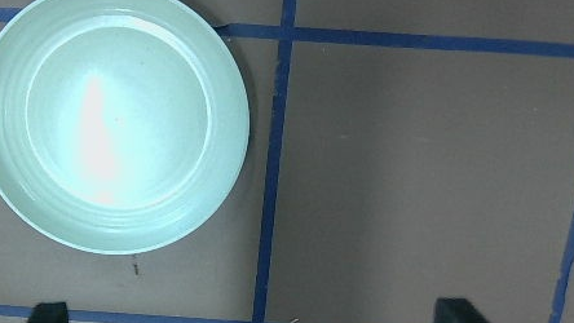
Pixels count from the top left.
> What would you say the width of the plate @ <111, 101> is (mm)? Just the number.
197
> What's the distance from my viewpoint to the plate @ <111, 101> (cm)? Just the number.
44.6
